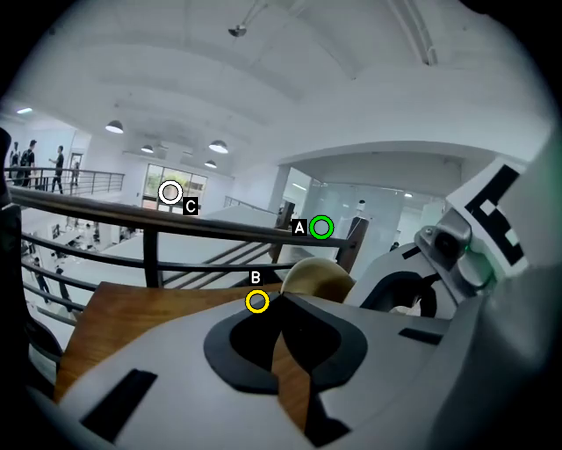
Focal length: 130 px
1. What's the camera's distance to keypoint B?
About 0.09 m
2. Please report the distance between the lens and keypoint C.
About 5.17 m
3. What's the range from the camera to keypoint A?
About 4.07 m
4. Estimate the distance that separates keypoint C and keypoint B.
About 7.42 m
